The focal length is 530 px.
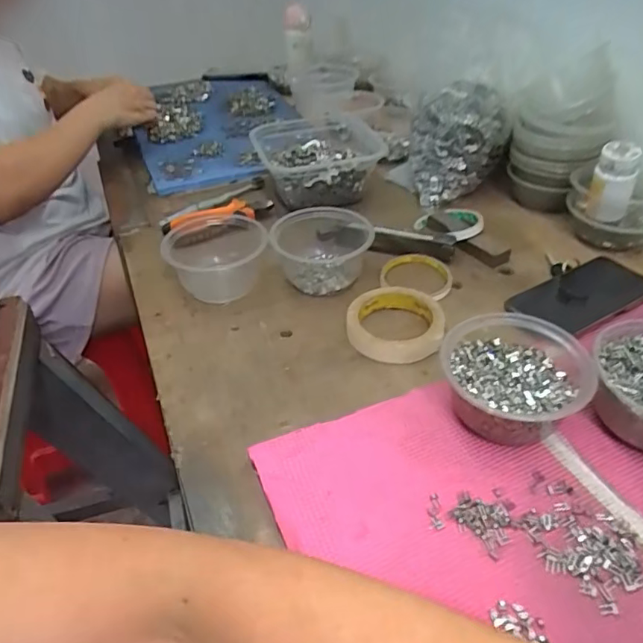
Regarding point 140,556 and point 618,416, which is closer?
point 140,556

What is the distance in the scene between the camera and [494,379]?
1.465 ft

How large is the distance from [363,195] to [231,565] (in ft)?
2.00

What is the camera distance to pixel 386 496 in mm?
402

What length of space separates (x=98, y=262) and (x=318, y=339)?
572 mm

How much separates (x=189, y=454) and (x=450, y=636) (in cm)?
26.7

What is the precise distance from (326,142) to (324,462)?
1.791ft

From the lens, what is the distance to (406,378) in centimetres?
51.4

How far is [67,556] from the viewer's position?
225 mm

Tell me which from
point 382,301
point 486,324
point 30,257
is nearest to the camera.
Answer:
point 486,324

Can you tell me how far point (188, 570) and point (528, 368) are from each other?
32.4 centimetres

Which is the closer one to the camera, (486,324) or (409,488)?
(409,488)

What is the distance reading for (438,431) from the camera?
44.5cm

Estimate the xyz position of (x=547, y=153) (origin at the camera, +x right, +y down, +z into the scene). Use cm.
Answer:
(29.8, -22.1, 70.1)

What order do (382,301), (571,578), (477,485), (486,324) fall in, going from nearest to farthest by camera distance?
(571,578) → (477,485) → (486,324) → (382,301)

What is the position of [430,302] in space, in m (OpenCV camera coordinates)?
(0.115, -0.020, 0.562)

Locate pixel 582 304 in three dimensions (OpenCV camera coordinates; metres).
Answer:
(0.349, -0.022, 0.713)

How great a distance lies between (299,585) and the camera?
0.828 ft

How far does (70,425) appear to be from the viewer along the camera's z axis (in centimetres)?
78.5

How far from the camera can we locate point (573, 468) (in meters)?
0.41

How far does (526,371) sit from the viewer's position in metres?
0.45

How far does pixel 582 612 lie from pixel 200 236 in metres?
0.56

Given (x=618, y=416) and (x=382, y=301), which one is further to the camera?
(x=382, y=301)
